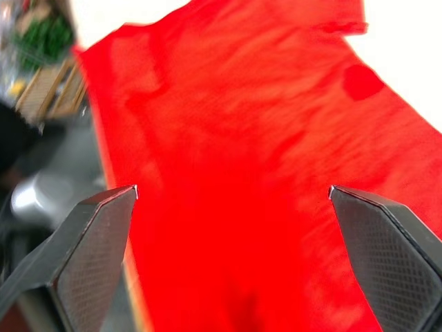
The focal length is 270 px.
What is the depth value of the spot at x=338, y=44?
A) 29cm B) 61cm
A
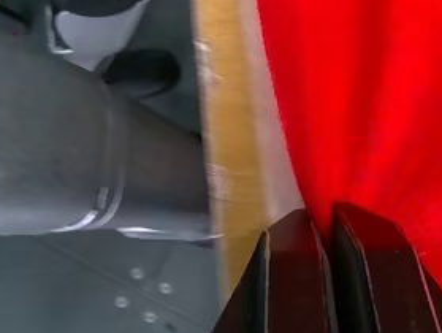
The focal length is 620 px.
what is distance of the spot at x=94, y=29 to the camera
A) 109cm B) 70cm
B
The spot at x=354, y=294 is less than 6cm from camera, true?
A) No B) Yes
A
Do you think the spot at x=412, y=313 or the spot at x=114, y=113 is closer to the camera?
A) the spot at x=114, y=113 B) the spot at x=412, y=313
B
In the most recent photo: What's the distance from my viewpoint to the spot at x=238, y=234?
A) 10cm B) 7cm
A
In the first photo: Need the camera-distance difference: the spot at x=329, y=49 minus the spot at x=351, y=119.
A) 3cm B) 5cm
B
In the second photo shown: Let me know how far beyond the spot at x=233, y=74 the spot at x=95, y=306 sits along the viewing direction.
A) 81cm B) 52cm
A
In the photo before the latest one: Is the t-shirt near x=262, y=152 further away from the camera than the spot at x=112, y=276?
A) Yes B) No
A
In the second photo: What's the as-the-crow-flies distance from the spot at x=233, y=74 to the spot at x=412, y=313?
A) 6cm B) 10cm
A
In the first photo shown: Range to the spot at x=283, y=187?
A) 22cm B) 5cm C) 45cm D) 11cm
A
